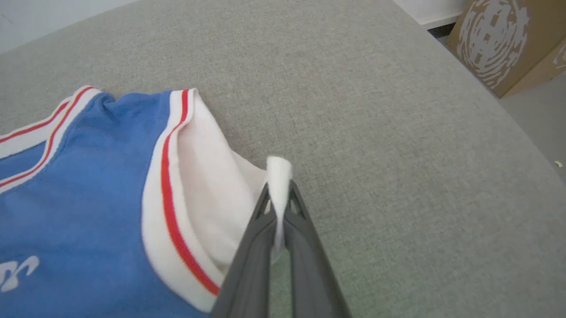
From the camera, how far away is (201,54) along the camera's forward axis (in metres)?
0.200

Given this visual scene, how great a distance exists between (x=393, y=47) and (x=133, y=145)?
227 millimetres

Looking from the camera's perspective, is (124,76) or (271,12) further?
(271,12)

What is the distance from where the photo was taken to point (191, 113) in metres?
0.149

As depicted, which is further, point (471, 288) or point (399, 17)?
point (399, 17)

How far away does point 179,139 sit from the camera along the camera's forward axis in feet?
0.470

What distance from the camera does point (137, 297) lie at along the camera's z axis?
0.110 m

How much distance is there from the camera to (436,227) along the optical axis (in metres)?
0.119

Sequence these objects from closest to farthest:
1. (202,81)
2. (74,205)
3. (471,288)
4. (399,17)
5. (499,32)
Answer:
(471,288)
(74,205)
(202,81)
(399,17)
(499,32)

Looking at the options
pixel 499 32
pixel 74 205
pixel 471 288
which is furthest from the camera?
pixel 499 32

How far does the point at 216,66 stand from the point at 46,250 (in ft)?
0.569

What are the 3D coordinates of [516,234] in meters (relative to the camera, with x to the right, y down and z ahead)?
(0.131, 0.043, 0.114)

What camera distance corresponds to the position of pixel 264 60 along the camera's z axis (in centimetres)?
19.1

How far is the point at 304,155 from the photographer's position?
14.5cm

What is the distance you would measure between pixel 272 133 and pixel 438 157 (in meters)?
0.111

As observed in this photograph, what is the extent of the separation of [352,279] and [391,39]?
205mm

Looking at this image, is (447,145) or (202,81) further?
(202,81)

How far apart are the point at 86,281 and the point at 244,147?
0.385 ft

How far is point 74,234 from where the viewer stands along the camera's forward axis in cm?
12.6

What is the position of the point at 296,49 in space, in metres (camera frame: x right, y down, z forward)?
(0.014, -0.100, 0.198)

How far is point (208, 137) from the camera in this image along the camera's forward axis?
143 mm

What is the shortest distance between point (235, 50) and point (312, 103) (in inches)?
3.75

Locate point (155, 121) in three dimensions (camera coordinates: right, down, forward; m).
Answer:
(-0.090, -0.027, 0.155)
